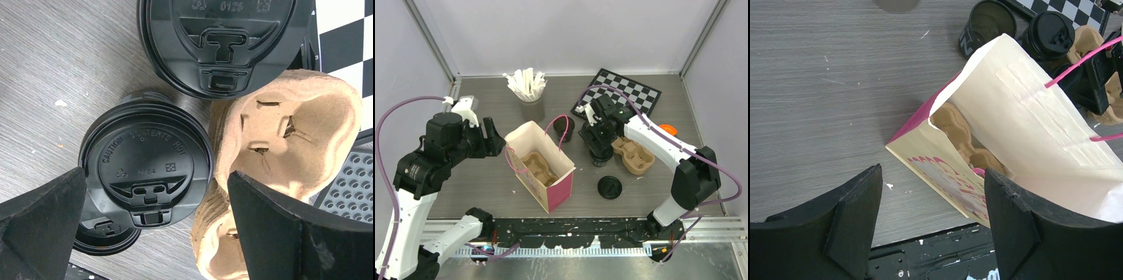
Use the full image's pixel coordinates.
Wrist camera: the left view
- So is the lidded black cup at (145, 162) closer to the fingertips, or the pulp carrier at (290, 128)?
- The lidded black cup — that one's closer.
